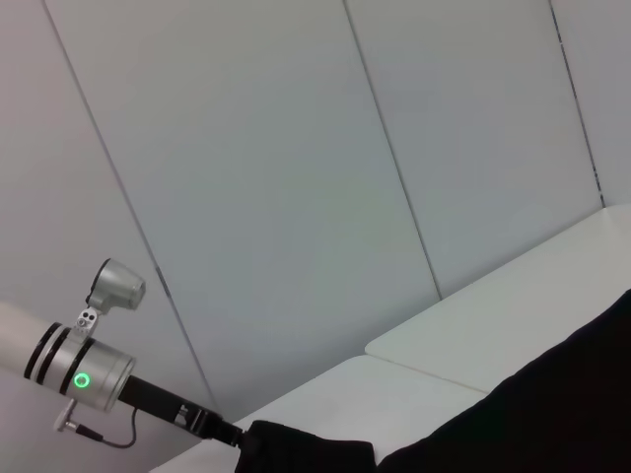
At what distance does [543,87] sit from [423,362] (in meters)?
0.570

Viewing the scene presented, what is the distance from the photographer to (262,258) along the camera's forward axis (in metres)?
0.868

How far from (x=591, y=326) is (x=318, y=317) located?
0.379 meters

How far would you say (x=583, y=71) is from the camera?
1.054 metres

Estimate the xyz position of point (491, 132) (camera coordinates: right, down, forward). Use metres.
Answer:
(0.287, -0.179, 1.012)

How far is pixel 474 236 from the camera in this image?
101.2 centimetres

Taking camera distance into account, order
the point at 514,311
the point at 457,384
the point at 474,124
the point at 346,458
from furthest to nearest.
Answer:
the point at 474,124, the point at 514,311, the point at 457,384, the point at 346,458

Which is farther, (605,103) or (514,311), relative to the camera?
(605,103)

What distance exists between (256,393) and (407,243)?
331 millimetres

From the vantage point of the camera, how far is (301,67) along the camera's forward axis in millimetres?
868

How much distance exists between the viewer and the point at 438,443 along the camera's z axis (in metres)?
0.576

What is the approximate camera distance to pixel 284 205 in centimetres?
87.5

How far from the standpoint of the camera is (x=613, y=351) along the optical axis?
0.628m

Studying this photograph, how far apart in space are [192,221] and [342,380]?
299 mm

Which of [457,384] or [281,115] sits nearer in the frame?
[457,384]

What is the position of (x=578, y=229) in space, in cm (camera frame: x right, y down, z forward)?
(45.7, -1.7, 107.2)

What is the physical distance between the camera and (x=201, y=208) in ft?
2.720

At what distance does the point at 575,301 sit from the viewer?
0.786 m

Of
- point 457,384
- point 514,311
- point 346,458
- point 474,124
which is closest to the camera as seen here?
point 346,458

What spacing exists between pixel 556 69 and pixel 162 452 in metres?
0.898

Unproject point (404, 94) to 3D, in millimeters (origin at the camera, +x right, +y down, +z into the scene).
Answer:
(131, -227, 939)

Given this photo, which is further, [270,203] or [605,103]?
[605,103]

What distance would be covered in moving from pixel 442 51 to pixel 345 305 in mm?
434
